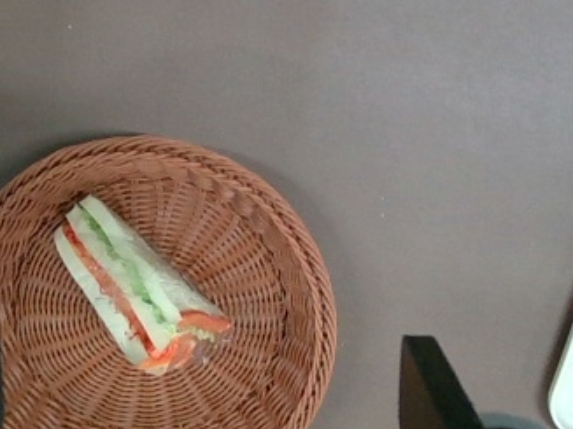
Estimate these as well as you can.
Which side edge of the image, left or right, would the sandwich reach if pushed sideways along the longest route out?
right
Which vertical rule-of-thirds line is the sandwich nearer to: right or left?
left
